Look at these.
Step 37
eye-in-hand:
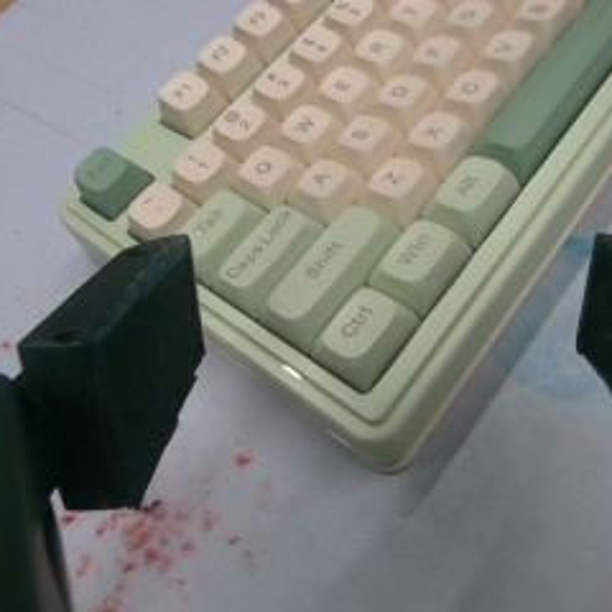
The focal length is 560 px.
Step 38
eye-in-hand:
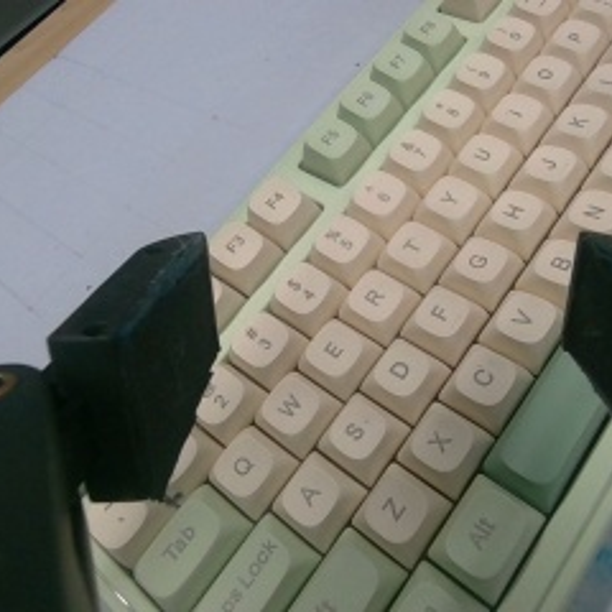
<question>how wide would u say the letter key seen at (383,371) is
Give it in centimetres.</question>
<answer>approx. 1.6 centimeters</answer>
